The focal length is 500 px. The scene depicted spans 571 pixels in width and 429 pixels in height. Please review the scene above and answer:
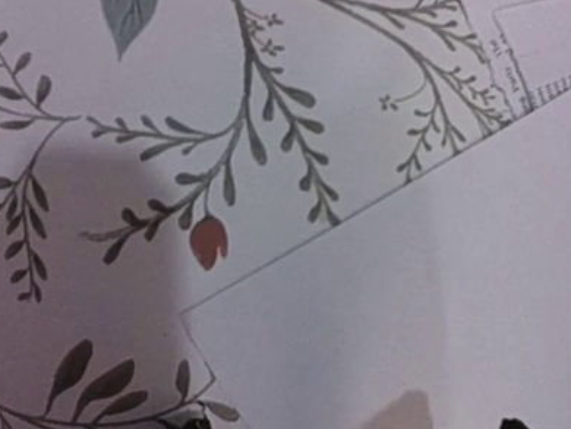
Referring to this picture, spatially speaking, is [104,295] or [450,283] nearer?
[104,295]

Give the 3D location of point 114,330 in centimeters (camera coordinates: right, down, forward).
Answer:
(-3.5, 2.3, 9.6)

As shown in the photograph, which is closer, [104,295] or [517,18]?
[104,295]

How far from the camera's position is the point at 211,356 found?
102 millimetres

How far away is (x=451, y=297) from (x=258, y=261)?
0.167 ft

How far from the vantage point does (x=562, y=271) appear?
0.132 metres

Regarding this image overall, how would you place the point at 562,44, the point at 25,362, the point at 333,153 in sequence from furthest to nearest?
the point at 562,44
the point at 333,153
the point at 25,362

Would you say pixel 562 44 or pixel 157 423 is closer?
pixel 157 423

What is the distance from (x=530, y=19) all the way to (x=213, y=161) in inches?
4.11

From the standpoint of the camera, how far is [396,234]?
0.377 ft

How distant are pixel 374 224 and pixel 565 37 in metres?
0.093

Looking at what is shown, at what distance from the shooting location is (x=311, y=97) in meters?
0.109

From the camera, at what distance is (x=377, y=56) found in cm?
11.4

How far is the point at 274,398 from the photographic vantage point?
0.106 m

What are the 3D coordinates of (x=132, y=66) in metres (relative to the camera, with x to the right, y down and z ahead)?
(-0.032, -0.030, 0.097)

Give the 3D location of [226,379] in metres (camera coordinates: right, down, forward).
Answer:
(-0.013, 0.035, 0.103)

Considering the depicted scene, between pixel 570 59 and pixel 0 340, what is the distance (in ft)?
0.565

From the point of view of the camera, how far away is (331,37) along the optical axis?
11.0 centimetres

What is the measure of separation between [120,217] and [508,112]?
0.338 ft

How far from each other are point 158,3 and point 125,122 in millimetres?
27

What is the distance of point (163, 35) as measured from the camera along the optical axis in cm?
9.9

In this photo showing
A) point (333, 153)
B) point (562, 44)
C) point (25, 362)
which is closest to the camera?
point (25, 362)

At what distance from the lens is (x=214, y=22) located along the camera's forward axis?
10.2cm
